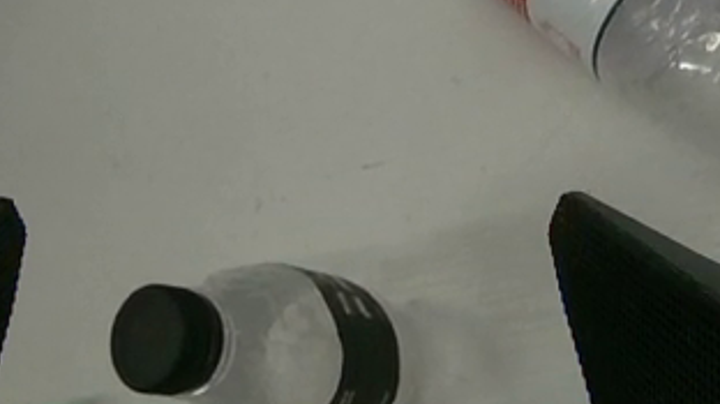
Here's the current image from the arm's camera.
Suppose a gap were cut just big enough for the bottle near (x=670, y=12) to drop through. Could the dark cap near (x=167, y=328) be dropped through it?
yes
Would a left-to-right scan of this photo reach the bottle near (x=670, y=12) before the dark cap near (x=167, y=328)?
no
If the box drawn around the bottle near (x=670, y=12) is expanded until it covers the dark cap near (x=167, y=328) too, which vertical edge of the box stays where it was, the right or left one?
right
